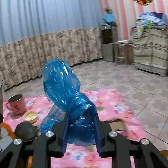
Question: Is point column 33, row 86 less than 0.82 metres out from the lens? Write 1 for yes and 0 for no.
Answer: 0

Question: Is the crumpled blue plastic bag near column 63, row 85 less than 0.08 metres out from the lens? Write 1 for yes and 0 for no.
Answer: 0

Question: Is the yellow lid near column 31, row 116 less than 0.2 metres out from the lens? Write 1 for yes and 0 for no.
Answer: 0

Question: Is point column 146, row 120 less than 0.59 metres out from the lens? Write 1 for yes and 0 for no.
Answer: 0

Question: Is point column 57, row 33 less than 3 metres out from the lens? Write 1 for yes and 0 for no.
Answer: 1

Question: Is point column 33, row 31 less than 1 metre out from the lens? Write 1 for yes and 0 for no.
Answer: 0

